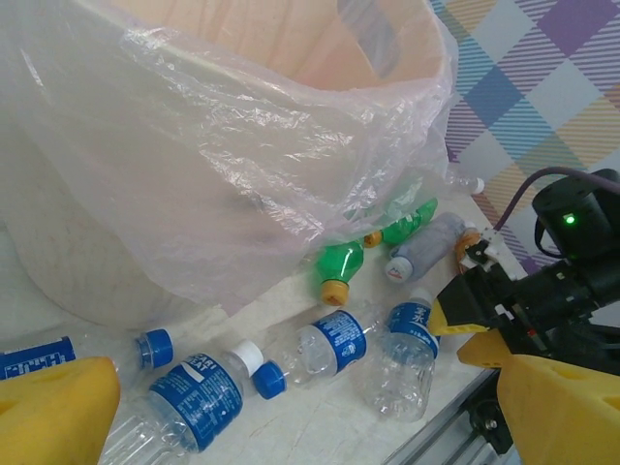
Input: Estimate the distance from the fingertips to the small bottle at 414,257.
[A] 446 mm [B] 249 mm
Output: A
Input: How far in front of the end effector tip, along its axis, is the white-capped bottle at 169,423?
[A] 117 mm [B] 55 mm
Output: A
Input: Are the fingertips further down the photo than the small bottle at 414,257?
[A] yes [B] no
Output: A
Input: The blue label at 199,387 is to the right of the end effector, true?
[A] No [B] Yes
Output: A
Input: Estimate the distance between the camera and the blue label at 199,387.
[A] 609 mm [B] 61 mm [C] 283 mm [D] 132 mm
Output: C
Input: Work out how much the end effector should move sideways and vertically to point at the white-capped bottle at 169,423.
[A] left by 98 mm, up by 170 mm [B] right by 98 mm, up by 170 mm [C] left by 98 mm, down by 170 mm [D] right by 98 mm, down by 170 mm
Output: C
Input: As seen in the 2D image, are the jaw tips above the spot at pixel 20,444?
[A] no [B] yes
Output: B
